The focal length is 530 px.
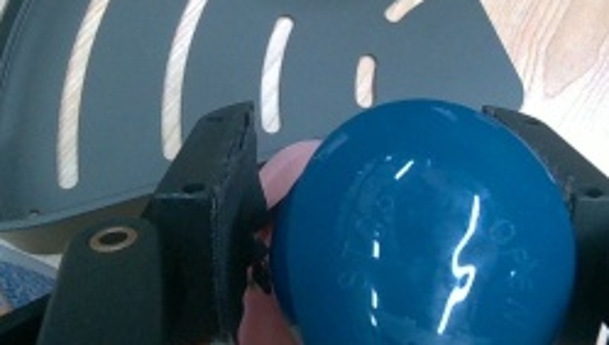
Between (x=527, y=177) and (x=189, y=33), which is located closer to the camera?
(x=527, y=177)

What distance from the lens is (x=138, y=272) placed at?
0.066m

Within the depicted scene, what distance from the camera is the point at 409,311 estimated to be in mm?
69

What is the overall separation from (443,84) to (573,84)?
0.061m

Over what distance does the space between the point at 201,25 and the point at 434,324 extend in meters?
0.192

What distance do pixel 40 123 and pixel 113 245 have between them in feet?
0.529

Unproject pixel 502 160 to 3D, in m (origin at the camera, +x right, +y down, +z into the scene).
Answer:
(0.030, -0.002, 0.078)

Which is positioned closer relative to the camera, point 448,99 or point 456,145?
point 456,145

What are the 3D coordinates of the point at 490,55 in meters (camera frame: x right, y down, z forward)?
(0.084, -0.053, 0.234)

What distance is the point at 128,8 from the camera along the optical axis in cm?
23.0

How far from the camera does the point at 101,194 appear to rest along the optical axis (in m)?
0.206

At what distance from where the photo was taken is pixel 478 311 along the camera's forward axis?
0.069 meters

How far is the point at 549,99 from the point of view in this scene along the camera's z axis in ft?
0.759

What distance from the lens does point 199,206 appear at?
0.077 m

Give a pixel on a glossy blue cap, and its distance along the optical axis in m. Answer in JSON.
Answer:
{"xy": [424, 265], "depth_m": 0.071}

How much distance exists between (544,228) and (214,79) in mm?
171

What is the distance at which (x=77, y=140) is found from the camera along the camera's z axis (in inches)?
8.33
